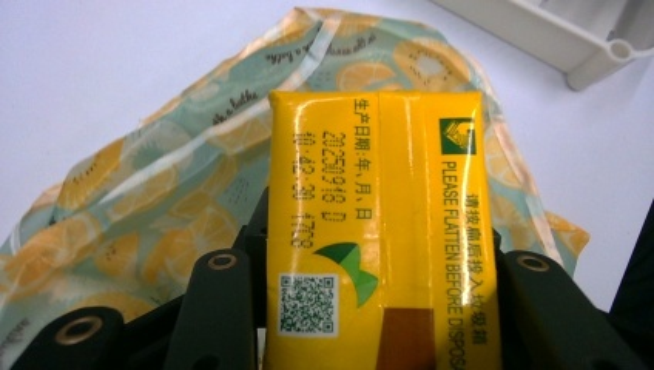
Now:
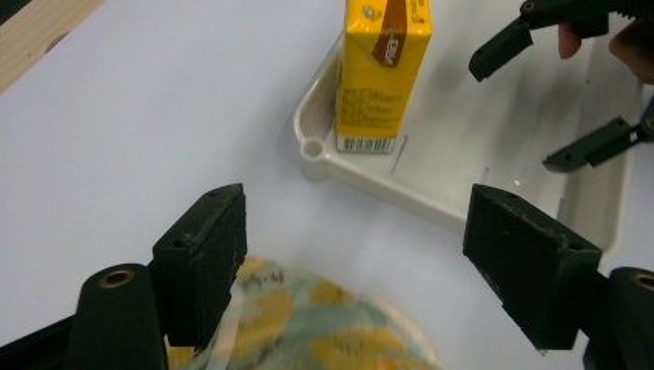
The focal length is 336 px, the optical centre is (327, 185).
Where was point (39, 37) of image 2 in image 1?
out of view
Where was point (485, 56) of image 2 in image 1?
moved
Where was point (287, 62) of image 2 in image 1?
out of view
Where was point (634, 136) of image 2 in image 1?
moved
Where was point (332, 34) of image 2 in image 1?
out of view
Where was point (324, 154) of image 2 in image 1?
out of view
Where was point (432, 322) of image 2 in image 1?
hidden
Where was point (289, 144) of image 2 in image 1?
out of view
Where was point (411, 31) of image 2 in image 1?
out of view
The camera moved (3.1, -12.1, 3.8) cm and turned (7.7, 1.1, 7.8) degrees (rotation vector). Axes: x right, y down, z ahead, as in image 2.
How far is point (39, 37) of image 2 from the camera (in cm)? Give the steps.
Same point in image 1: out of view, so can't triangulate
Depth by eye ≈ 30.1 cm
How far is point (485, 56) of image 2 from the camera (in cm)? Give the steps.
Same point in image 1: it moved, so can't triangulate
Depth by eye ≈ 21.9 cm
